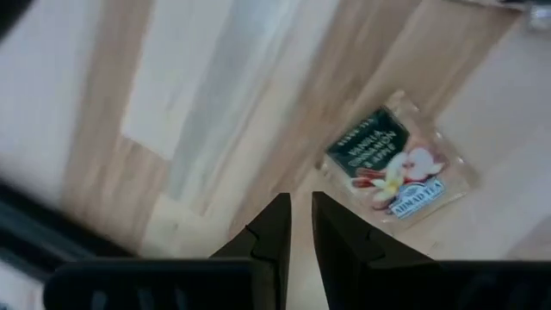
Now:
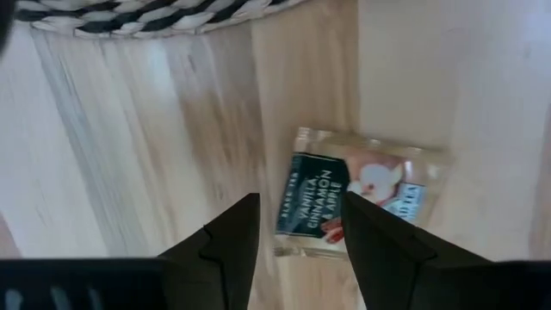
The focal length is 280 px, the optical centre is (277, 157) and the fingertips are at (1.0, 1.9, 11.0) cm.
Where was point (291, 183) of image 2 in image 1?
[363, 125]
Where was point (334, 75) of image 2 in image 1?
[450, 70]
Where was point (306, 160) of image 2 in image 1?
[386, 116]
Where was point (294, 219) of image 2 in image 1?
[344, 151]
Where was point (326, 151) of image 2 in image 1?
[404, 119]
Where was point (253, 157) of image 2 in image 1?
[349, 89]
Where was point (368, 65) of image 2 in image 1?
[478, 80]
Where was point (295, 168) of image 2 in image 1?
[374, 116]
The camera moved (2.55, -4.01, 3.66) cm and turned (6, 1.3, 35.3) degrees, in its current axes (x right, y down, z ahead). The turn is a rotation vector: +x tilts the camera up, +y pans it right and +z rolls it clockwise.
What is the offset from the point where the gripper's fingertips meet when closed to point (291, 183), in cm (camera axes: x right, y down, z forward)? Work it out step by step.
In image 1: (363, 125)
Lens distortion: small
Without the rotation = (363, 125) rotated by (-6, -1.3, -35.3) degrees = (330, 112)
Parallax in y = 112 - 183 = -71 px
Pixels from centre = 112 - 157 = -45 px
Depth = (focal length * move down - pixels from centre * move ahead) / parallax = (280 * (-4.01) - (-45) * 3.66) / (-71) = (-1122.8 - (-164.7)) / (-71) = -958.1 / (-71) = 13.5 cm
Right of the camera = (x - centre x) * depth / focal length = (291 - 277) * 13.5 / 280 = 0.7 cm
Down from the camera = (y - centre y) * depth / focal length = (183 - 157) * 13.5 / 280 = 1.3 cm
Offset = (right, down, depth) - fingertips = (0.7, 1.3, 13.5) - (1.0, 1.9, 11.0) = (-0.3, -0.6, 2.5) cm
Between the fingers? no
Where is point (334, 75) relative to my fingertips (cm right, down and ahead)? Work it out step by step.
In image 1: (450, 70)
Lens distortion: small
Without the rotation = (450, 70) rotated by (-6, -1.3, -35.3) degrees = (366, 24)
Parallax in y = 24 - 75 = -51 px
Pixels from centre = 24 - 157 = -133 px
Depth = (focal length * move down - pixels from centre * move ahead) / parallax = (280 * (-4.01) - (-133) * 3.66) / (-51) = (-1122.8 - (-486.78)) / (-51) = -636.02 / (-51) = 12.5 cm
Right of the camera = (x - centre x) * depth / focal length = (334 - 277) * 12.5 / 280 = 2.5 cm
Down from the camera = (y - centre y) * depth / focal length = (75 - 157) * 12.5 / 280 = -3.7 cm
Offset = (right, down, depth) - fingertips = (2.5, -3.7, 12.5) - (1.0, 1.9, 11.0) = (1.5, -5.6, 1.5) cm
Between the fingers? no
